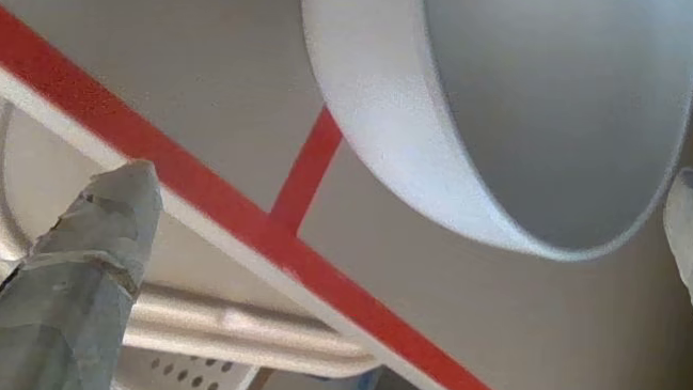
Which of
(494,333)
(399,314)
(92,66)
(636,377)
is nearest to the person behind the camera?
(92,66)

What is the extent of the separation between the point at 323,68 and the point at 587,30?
84 mm

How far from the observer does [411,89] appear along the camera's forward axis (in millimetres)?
114

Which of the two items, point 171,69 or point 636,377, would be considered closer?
point 171,69

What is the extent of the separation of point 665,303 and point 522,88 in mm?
194

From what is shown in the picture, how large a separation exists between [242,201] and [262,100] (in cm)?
2.3

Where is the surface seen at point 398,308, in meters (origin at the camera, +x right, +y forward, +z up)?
(0.015, 0.194, -0.032)

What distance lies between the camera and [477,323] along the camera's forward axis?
219 millimetres

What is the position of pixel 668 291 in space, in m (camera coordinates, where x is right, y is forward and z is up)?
(0.154, 0.323, -0.046)

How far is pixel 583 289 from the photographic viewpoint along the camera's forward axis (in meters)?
0.264

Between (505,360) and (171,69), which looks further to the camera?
(505,360)

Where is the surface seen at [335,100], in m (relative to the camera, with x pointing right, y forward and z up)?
(-0.002, 0.142, 0.019)

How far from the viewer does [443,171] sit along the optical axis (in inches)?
4.77

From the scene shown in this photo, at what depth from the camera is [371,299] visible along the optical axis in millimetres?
187

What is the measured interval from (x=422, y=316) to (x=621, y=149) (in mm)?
73

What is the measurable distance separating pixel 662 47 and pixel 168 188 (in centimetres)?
13.1

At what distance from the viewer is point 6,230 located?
0.701 feet

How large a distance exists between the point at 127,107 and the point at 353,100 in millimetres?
44

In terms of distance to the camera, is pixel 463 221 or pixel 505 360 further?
pixel 505 360

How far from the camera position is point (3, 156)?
0.213 m

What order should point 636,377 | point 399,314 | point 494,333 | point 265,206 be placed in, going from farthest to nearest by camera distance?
1. point 636,377
2. point 494,333
3. point 399,314
4. point 265,206

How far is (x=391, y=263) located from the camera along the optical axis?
0.190m

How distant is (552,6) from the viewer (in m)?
0.182
